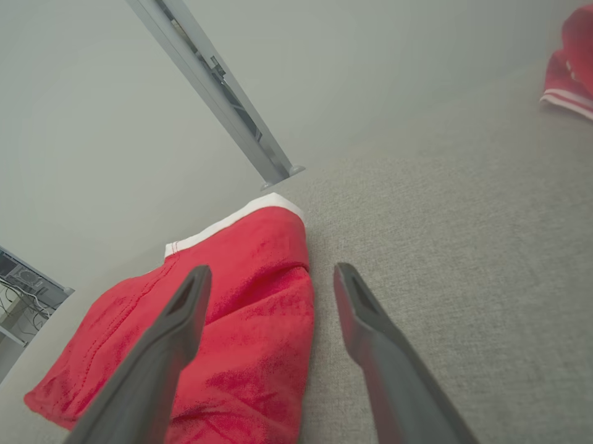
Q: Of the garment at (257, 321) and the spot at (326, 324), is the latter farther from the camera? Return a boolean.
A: True
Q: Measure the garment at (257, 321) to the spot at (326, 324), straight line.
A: About 0.045 m
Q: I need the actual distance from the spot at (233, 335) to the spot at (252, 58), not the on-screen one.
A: About 0.556 m
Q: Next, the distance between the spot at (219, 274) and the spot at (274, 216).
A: About 0.054 m
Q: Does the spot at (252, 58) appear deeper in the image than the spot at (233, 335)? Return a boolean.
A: True
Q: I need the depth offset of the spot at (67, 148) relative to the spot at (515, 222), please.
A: About 0.540 m
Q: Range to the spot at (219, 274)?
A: About 0.185 m
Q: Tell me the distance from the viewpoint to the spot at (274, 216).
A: About 0.207 m
